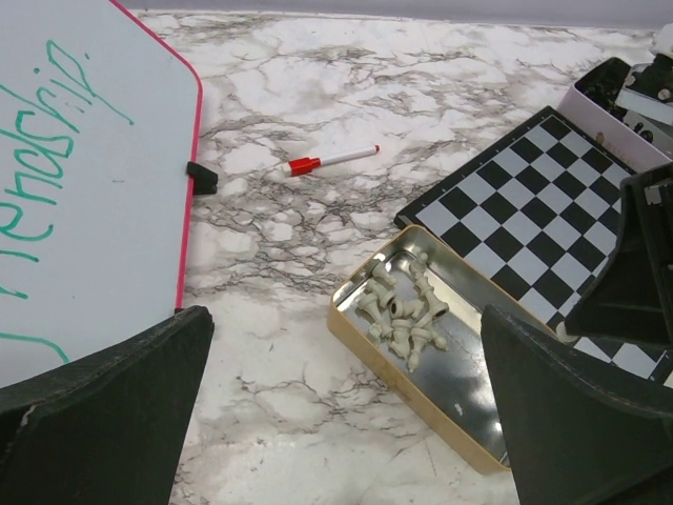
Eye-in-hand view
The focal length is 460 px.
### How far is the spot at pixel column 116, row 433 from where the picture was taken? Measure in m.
~0.094 metres.

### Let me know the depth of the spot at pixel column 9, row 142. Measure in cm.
~30.7 centimetres.

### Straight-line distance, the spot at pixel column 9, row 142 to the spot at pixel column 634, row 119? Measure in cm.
~65.6 centimetres.

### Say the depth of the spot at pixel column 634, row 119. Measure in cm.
~56.1 centimetres.

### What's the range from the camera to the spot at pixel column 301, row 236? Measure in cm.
~44.9 centimetres.

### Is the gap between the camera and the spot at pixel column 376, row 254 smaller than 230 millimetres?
No.

